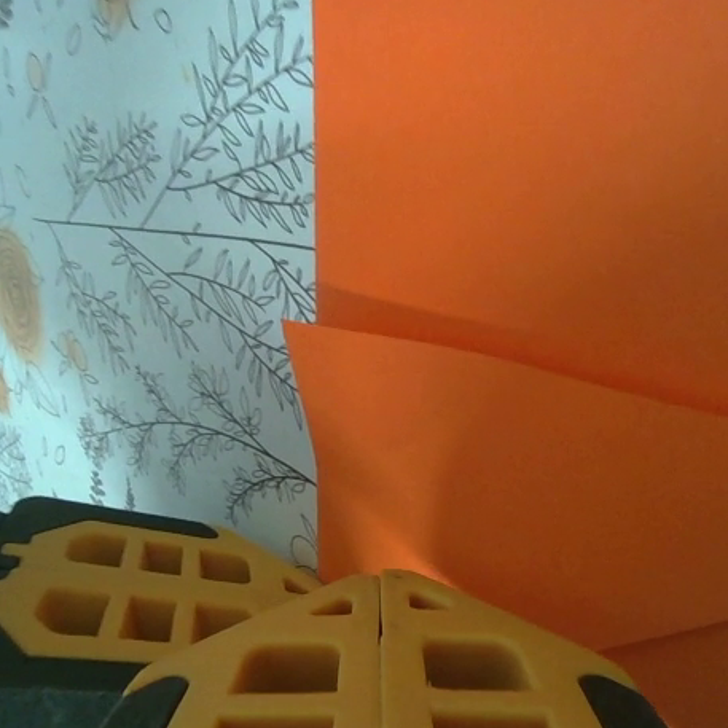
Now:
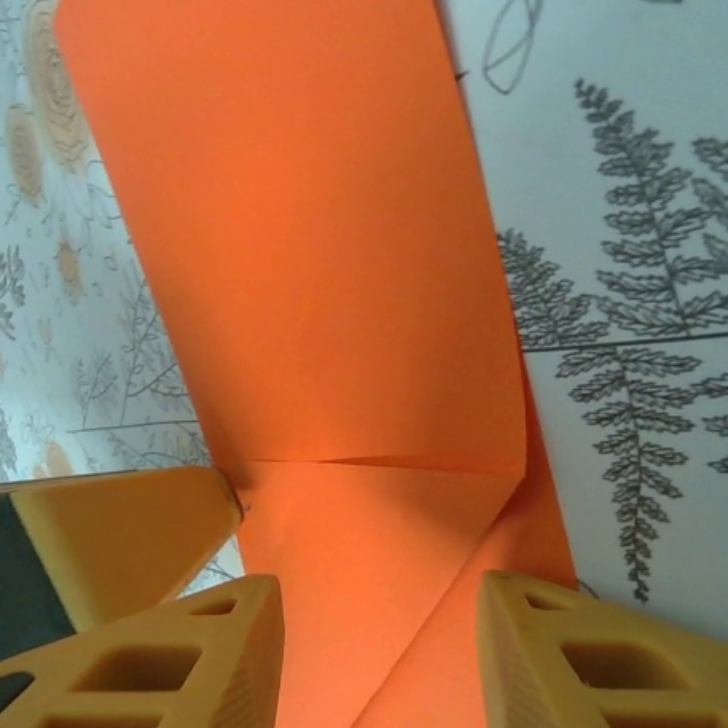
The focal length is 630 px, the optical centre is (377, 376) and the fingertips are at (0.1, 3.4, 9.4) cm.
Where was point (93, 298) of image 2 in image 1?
[149, 34]
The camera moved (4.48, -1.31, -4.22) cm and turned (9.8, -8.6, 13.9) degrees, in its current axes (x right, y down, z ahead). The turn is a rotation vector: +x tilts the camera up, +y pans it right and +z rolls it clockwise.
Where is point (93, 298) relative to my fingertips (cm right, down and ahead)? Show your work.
Match in image 1: (149, 34)
Lens distortion: small
Without the rotation = (149, 34) rotated by (-9.8, 8.6, -13.9) degrees = (207, 220)
Disparity in x = 207 - 93 = 114 px
Pixels from centre = 207 - 377 = -170 px
Depth = (focal length * move right - pixels from centre * move ahead) / disparity = (630 * 4.48 - (-170) * (-4.22)) / 114 = (2822.4 - 717.4) / 114 = 2105 / 114 = 18.5 cm
Right of the camera = (x - centre x) * depth / focal length = (93 - 377) * 18.5 / 630 = -8.3 cm
Down from the camera = (y - centre y) * depth / focal length = (298 - 376) * 18.5 / 630 = -2.3 cm
Offset = (right, down, depth) - fingertips = (-8.3, -2.3, 18.5) - (0.1, 3.4, 9.4) = (-8.4, -5.7, 9.1) cm
Would closing now pinch that exact spot? no
